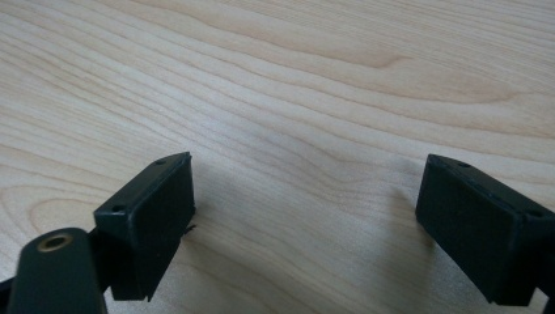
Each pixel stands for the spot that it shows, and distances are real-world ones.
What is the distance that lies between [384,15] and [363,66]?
41mm

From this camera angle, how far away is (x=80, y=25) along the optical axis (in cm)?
15.2

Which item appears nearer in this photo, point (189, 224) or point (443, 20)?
point (189, 224)

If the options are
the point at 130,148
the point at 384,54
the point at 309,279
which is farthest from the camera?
the point at 384,54

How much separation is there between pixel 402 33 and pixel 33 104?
0.18m

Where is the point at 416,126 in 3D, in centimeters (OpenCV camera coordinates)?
(6.0, -1.3, 12.2)

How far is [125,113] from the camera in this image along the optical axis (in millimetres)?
126

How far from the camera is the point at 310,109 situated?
12.6cm

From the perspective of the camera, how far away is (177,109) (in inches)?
4.98

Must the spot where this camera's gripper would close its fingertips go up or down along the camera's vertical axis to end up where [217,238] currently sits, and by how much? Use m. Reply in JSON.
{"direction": "down", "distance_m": 0.023}

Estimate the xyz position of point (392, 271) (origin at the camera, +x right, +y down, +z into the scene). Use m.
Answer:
(0.039, 0.039, 0.096)

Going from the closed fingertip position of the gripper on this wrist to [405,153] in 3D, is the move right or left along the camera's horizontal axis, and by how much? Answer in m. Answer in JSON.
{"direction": "right", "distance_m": 0.044}

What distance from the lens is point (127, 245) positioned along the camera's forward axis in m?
0.06

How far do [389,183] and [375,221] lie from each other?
17 millimetres

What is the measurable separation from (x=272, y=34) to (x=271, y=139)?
6.3 centimetres

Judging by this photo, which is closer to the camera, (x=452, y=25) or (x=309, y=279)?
(x=309, y=279)

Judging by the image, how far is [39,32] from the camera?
150 mm

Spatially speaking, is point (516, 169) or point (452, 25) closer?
point (516, 169)

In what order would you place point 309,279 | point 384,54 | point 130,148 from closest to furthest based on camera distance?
point 309,279, point 130,148, point 384,54

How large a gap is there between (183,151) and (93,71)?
67 mm

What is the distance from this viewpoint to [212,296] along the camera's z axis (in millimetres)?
93

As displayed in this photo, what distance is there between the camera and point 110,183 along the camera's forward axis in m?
0.11

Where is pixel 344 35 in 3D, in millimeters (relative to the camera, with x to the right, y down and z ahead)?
(35, -63, 147)

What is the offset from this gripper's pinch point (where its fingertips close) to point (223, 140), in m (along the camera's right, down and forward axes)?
(-0.031, -0.013, 0.007)

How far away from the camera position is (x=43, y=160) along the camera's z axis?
0.378ft

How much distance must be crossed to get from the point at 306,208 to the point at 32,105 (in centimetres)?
13.1

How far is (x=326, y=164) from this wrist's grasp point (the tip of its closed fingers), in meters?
0.01
